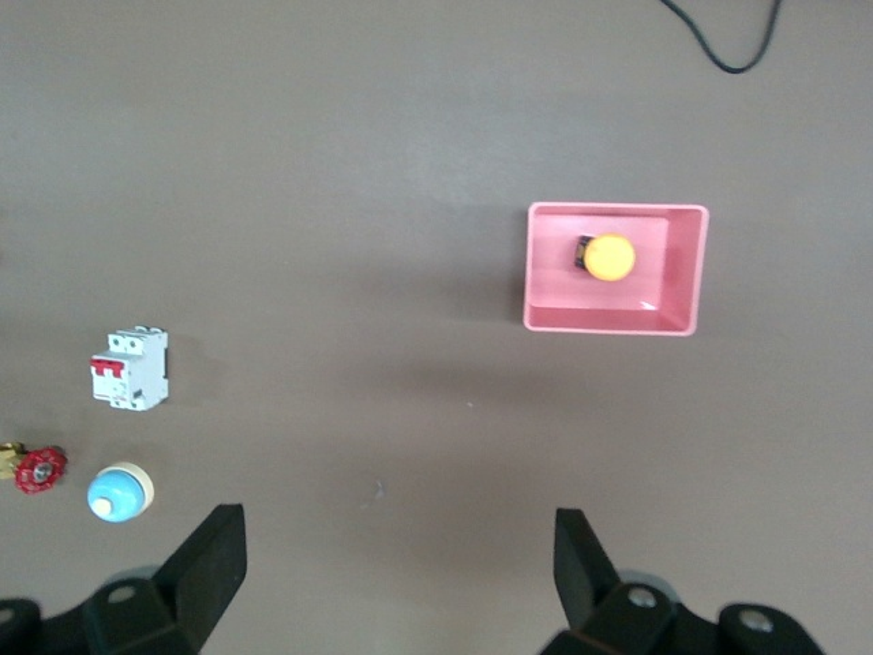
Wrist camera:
Q: you're the gripper. is the yellow button at pixel x=610, y=255 less than 20 centimetres from your fingertips? True or false?
A: false
Q: you're the gripper. is the pink box at pixel x=656, y=300 less than 90 centimetres from your fingertips? True or false?
A: true
